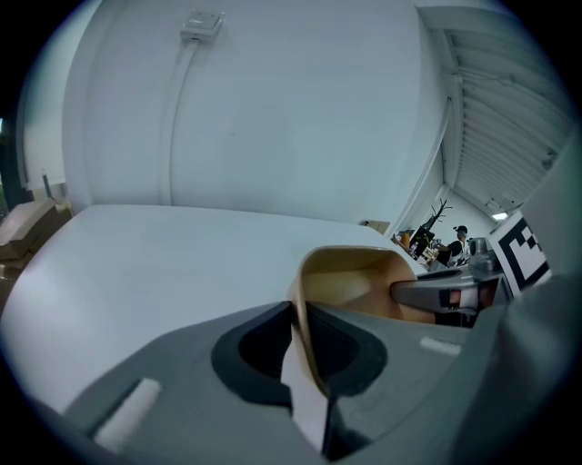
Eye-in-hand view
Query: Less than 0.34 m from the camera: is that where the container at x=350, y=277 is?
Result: yes
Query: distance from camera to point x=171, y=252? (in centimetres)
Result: about 20.0 cm
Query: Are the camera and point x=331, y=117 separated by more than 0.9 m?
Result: no
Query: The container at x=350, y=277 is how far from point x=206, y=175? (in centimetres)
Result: about 43.0 cm
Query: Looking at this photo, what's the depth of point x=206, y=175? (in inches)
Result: about 13.4 in
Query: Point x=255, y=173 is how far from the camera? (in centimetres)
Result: about 40.7 cm
